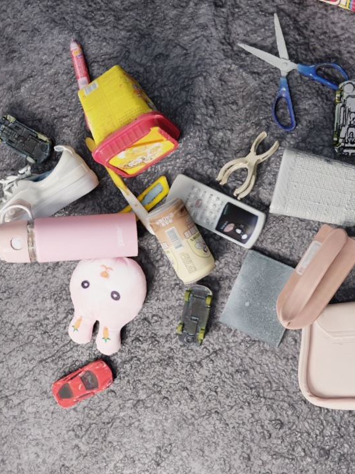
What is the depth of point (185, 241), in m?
0.847
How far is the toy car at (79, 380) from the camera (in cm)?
95.5
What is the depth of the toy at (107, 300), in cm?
92.7
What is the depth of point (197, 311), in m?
0.881
